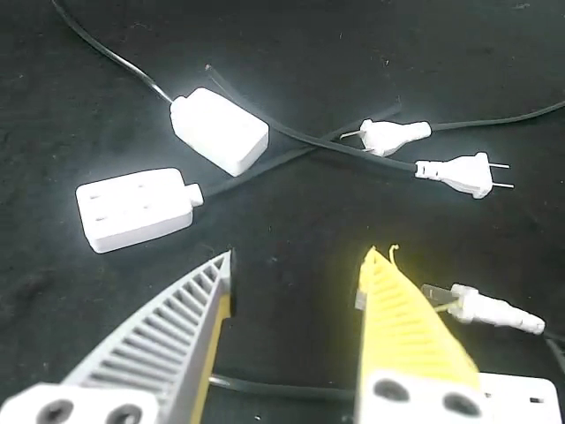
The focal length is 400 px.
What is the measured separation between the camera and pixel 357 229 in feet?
0.681

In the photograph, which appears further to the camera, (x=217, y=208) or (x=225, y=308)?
(x=217, y=208)

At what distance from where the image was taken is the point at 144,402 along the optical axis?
6.7 centimetres

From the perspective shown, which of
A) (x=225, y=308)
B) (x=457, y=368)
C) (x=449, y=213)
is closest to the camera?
(x=457, y=368)

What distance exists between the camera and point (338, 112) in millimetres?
240

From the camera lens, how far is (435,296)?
0.191 meters

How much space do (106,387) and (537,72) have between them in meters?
0.306

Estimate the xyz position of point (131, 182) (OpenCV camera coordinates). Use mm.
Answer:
(-66, -11, 188)

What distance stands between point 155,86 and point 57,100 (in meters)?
0.056

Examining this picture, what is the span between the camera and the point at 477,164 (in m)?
0.214

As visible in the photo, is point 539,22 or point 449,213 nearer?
point 449,213

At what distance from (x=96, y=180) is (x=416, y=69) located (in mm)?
205

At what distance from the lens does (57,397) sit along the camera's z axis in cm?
6.6

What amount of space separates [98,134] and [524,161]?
0.793ft

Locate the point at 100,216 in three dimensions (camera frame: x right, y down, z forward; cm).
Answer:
(-7.6, 0.5, 17.8)

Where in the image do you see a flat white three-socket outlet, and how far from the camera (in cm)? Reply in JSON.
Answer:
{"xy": [133, 209], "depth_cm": 18.3}

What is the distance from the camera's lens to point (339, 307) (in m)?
0.189

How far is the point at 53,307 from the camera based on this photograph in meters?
0.180
